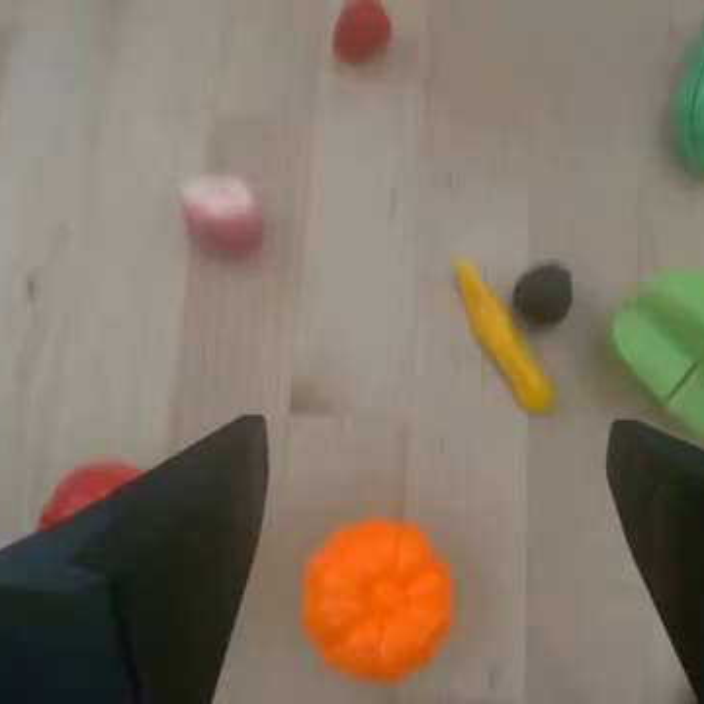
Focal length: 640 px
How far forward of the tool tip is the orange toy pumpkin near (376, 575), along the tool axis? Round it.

7 cm

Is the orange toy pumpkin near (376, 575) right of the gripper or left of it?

Left

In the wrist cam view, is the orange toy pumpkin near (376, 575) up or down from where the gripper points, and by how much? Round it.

Down by 8 cm

